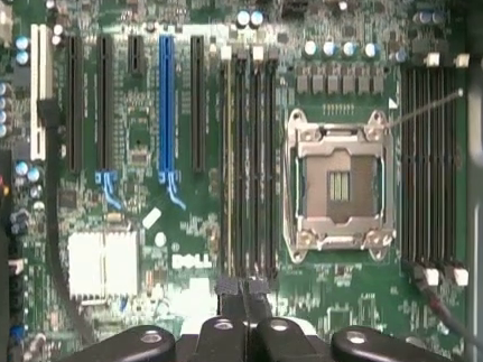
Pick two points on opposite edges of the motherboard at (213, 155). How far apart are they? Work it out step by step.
Physical size ≈ 30.6 cm
Opposite edges: (13, 163), (464, 147)
Apparent size = √((464 − 13)² + (163 − 147)²) = 451 px
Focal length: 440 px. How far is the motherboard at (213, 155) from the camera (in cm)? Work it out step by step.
Distance = focal length × physical size / apparent size = 440 × 30.6 / 451 = 29.9 cm
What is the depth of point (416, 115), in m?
0.30
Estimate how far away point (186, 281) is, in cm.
29.7
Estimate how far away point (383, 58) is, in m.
0.30
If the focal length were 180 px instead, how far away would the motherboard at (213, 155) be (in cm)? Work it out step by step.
Distance = focal length × physical size / apparent size = 180 × 30.6 / 451 = 12.2 cm
